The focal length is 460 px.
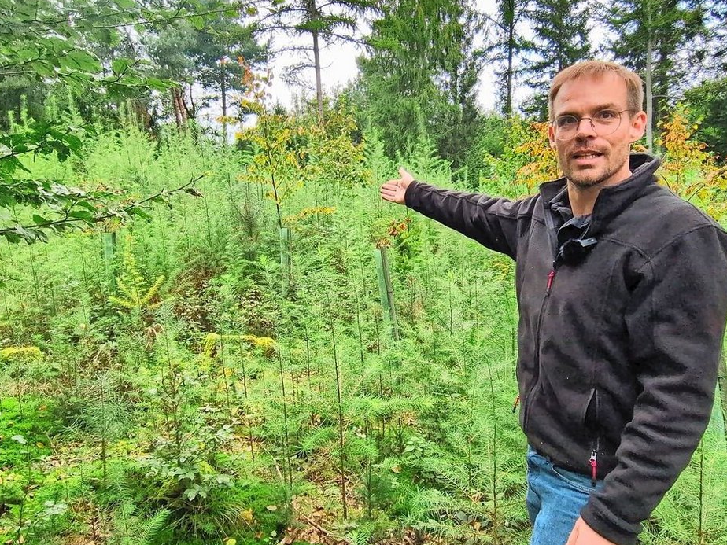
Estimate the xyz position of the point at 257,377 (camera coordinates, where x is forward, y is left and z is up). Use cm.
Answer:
(406, 95, -93)

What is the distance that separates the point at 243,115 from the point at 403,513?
19.3 ft

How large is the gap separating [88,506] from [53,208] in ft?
6.11

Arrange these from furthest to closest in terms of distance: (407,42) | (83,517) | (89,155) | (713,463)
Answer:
(407,42)
(89,155)
(83,517)
(713,463)

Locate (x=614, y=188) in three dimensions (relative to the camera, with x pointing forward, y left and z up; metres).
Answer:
(1.38, -0.71, 0.24)

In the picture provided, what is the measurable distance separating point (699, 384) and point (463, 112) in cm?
1674

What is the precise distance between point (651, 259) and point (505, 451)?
1460 millimetres

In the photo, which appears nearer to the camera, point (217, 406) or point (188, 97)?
point (217, 406)

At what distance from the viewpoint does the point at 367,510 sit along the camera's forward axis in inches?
110

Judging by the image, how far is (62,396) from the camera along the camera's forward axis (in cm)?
378

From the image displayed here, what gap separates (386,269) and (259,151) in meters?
3.58

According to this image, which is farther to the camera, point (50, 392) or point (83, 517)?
point (50, 392)

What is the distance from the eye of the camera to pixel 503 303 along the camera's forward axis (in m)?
3.52

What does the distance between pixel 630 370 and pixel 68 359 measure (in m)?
4.43

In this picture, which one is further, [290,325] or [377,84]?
[377,84]

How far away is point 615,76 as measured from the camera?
4.87 ft

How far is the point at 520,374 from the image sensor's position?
1669 mm

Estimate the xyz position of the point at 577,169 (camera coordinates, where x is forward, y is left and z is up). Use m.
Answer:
(1.48, -0.65, 0.32)

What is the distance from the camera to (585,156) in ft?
4.80

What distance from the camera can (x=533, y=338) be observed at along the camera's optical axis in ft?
5.18

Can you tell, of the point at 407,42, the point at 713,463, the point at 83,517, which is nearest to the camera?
the point at 713,463

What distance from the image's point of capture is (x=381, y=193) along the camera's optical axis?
2.56 meters

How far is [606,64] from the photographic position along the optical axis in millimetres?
1504
